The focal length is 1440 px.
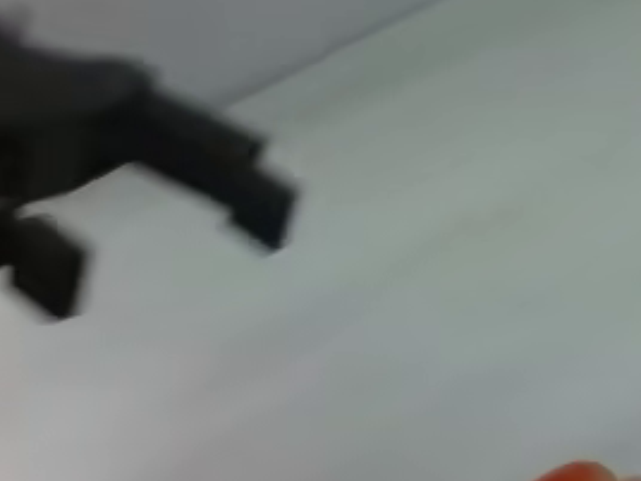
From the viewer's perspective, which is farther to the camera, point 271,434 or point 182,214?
point 182,214

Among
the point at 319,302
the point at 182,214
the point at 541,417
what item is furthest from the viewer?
the point at 182,214

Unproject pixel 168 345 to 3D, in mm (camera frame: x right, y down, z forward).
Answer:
(-71, 50, 709)

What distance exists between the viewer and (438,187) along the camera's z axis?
74.9cm

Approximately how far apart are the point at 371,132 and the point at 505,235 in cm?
20.3

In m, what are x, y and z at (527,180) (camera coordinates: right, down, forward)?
(0.102, -0.029, 0.713)

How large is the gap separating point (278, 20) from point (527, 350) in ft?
1.532

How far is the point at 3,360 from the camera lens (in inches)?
30.25

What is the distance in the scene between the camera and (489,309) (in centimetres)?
61.6

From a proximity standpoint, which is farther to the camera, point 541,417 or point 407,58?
point 407,58

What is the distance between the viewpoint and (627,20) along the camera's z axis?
85.9 centimetres

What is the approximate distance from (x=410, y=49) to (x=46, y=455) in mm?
414

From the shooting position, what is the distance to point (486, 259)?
2.160 feet

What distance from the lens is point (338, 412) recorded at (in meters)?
0.593

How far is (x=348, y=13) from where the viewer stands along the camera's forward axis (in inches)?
39.52

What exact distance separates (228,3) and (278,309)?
33.7cm

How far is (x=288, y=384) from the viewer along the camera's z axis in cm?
63.1

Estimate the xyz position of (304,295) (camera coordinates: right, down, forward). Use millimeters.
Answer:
(-7, 26, 699)

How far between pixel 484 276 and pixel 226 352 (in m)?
0.125

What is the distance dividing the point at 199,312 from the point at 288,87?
29.3 cm

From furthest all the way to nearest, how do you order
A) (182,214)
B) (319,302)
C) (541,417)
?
(182,214)
(319,302)
(541,417)

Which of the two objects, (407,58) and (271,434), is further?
(407,58)

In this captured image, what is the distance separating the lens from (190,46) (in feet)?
3.190
